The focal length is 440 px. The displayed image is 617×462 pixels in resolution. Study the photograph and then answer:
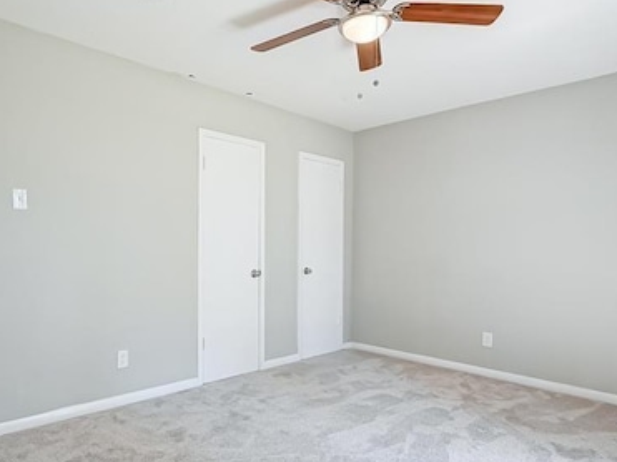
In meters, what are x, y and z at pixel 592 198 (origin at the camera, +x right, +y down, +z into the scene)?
(2.18, -0.24, 3.79)

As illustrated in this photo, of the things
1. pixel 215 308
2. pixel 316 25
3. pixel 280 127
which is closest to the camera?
pixel 316 25

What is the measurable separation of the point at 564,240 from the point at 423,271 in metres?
1.25

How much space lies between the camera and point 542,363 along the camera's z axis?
12.9 ft

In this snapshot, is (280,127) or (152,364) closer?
(152,364)

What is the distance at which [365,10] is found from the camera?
2.24 meters

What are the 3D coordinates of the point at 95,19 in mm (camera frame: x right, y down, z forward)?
(-1282, -1261, 2568)

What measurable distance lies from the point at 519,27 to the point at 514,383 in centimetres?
283

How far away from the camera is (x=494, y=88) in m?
4.02

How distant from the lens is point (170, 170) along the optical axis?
11.2 feet

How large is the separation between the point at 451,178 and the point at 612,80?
1.37 m

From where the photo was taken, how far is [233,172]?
391 cm

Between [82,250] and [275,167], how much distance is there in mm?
2040

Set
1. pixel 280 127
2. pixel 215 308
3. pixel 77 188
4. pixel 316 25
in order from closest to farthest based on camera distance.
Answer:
pixel 316 25 < pixel 77 188 < pixel 215 308 < pixel 280 127

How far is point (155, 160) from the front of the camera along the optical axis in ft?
10.9

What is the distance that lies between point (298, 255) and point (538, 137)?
2333mm

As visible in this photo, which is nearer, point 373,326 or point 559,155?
point 559,155

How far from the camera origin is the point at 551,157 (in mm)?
3994

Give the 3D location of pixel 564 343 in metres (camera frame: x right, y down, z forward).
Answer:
(2.05, 0.93, 3.86)

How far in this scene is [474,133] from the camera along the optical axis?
4405 mm

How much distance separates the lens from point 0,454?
2.19 m

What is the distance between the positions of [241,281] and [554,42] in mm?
2879

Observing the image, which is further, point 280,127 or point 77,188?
point 280,127
